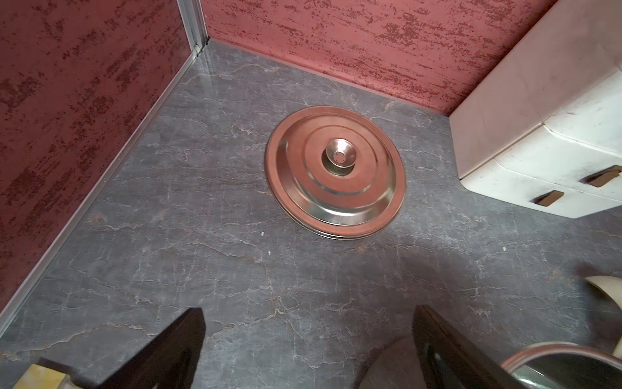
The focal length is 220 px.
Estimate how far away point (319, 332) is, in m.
0.29
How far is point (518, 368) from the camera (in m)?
0.15
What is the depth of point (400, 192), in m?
0.40
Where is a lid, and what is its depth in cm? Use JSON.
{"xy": [335, 176], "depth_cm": 37.5}
